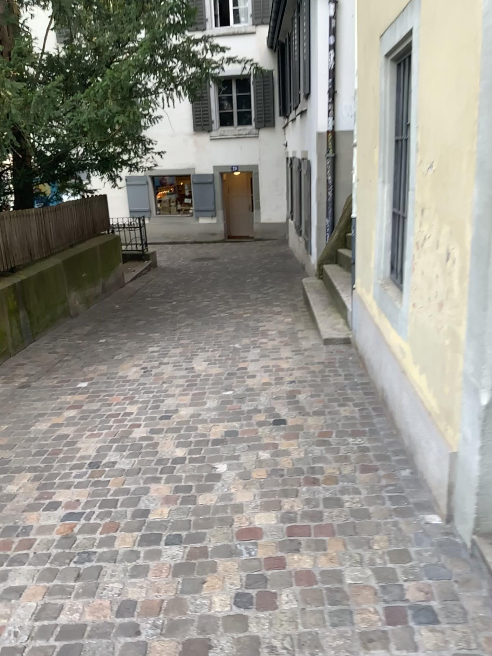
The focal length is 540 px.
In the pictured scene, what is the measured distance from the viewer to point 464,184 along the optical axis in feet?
6.55

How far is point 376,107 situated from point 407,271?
4.63ft

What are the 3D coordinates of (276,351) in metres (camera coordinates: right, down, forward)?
(0.29, 0.27, 4.93)

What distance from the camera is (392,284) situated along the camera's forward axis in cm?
388

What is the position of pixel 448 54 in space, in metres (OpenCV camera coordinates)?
(0.83, -1.09, 2.22)

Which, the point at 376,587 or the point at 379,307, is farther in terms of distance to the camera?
the point at 379,307

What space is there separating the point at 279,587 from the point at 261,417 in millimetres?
1611

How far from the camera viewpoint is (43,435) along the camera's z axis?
3.64 m

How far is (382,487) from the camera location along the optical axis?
8.77ft

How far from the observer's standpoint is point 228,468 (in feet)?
9.86

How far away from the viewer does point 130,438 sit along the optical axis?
3488 millimetres

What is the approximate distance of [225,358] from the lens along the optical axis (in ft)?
16.0

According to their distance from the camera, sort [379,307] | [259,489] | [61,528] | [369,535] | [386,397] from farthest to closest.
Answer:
[379,307] → [386,397] → [259,489] → [61,528] → [369,535]

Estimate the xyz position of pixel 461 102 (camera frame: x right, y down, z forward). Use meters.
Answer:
(0.80, -0.80, 2.00)

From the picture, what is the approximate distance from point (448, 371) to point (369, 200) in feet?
6.51

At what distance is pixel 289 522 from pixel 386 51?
9.30 ft

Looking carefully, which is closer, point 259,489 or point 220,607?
point 220,607

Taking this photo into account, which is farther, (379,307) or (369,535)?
(379,307)

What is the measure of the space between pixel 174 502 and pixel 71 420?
4.75 ft

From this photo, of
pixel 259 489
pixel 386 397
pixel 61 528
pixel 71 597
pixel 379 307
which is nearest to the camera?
pixel 71 597

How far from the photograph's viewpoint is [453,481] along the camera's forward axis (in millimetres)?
2186

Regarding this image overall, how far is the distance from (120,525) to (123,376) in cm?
224

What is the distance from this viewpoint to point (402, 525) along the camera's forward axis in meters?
2.37
